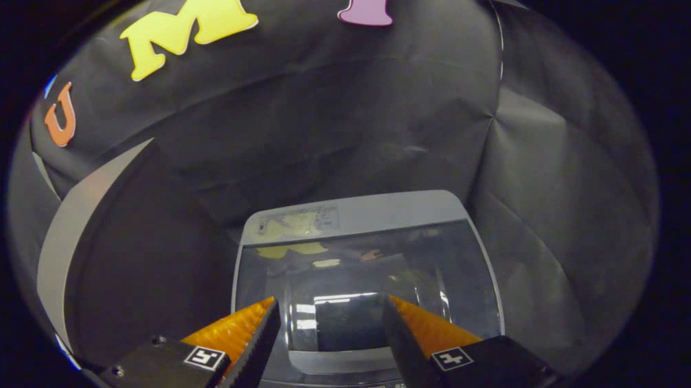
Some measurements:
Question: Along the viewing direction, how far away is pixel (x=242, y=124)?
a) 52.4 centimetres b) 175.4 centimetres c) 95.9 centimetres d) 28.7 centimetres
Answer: a) 52.4 centimetres

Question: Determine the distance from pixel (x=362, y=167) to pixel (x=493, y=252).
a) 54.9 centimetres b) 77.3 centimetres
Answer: a) 54.9 centimetres

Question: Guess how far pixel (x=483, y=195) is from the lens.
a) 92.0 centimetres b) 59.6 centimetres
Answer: b) 59.6 centimetres

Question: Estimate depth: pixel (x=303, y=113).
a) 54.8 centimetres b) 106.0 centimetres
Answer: a) 54.8 centimetres

